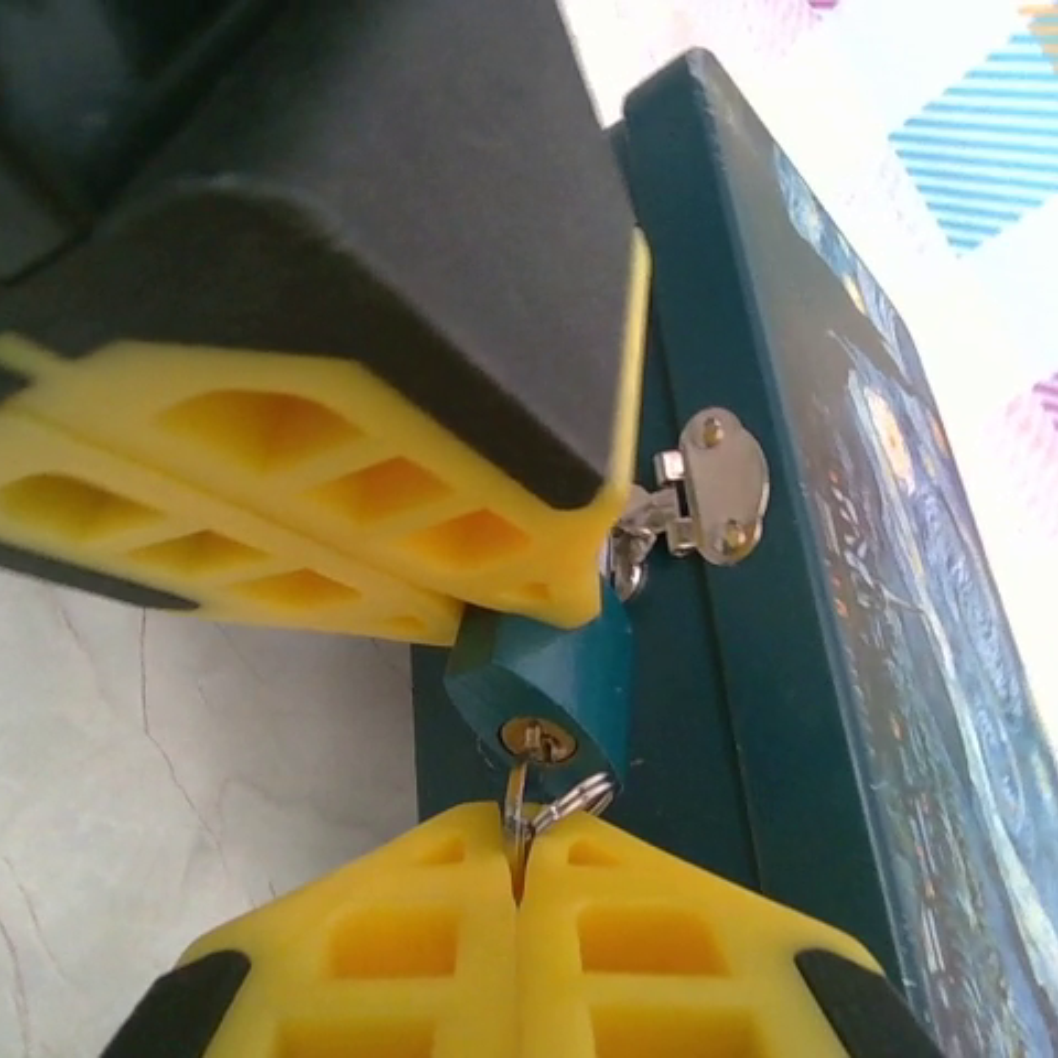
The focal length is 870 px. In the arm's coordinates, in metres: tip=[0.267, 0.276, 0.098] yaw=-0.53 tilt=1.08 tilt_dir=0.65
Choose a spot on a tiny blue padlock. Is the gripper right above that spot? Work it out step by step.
Tiny blue padlock: at (523, 673)
Going straight down, the gripper lands at: (240, 918)
Error right in the image: about -0.008 m (measured parallel to the ground, though from here the point appears right of the landing spot)
Error up in the image: about 0.015 m
Image right, in the arm's axes = (cos(yaw), sin(yaw)) = (cos(-0.53), sin(-0.53)) = (0.863, -0.506)
Image up, in the arm's axes = (-sin(yaw), cos(yaw)) = (0.506, 0.863)
Move = error right * image right + error up * image up = -0.008 * (0.863, -0.506) + 0.015 * (0.506, 0.863) = (0.001, 0.017) m
Target = tip + move = (0.267, 0.276) + (0.001, 0.017) = (0.268, 0.293) m
Distance to move = sqrt(0.001^2 + 0.017^2) = 0.017 m
Lined up (within 0.02 m)? 0.017 < 0.02, so yes
